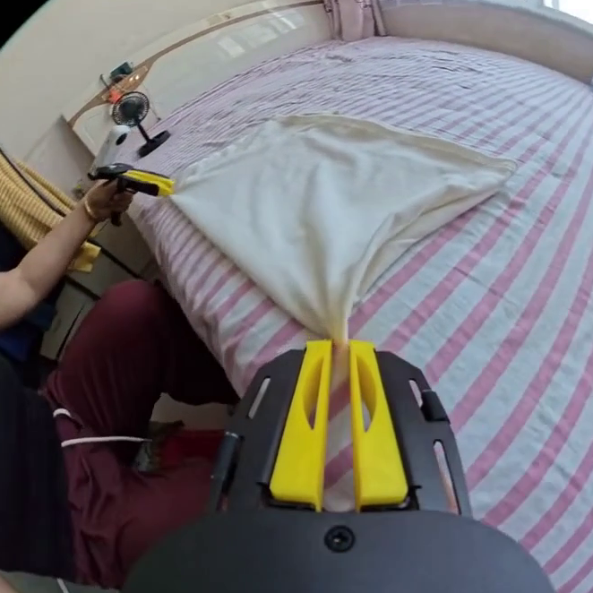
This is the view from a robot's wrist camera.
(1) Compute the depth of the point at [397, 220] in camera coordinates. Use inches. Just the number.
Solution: 11.6
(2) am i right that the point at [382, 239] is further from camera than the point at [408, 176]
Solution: nope
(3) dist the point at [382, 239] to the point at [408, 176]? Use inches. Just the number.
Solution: 6.2
